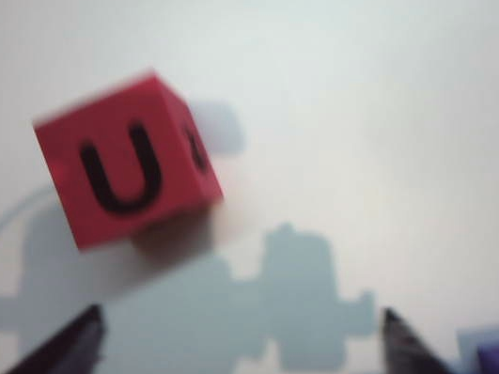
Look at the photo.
**Is the red block positioned less than 40 millimeters from the arm's fingertips?**
no

